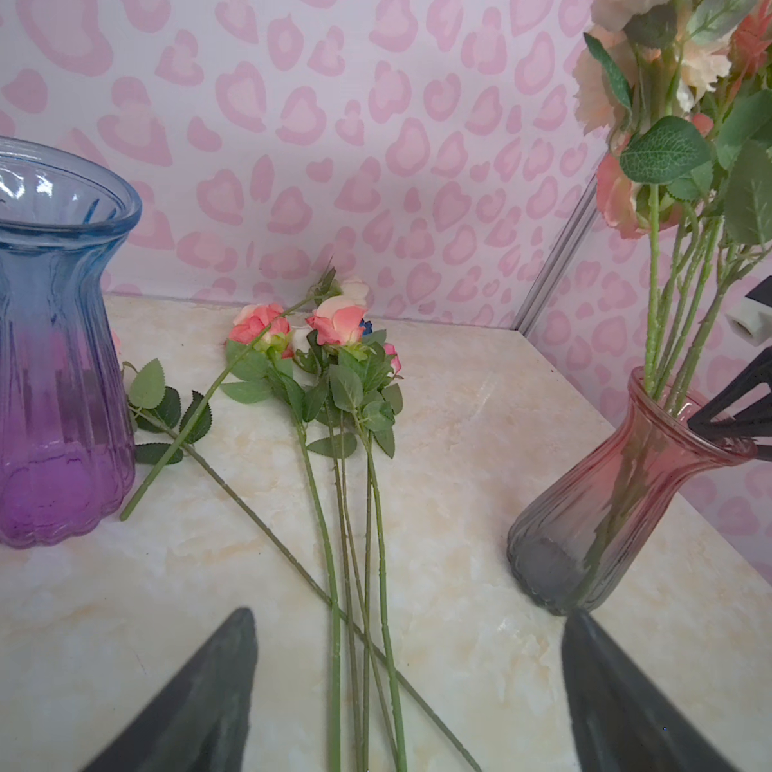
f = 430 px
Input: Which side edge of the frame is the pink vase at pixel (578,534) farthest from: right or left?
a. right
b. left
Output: b
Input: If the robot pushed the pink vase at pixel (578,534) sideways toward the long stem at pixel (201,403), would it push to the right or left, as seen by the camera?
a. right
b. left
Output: b
